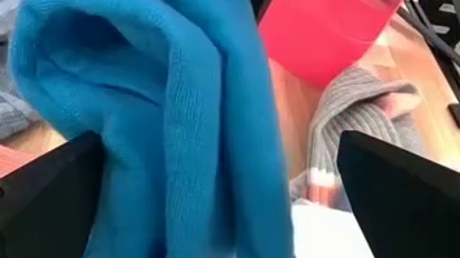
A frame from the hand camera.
Gripper direction (vertical, image) to get closer to the bright blue cloth at (140, 67): up.
With the camera unmoved, the horizontal direction the bright blue cloth at (140, 67) must move in to be centred is right.
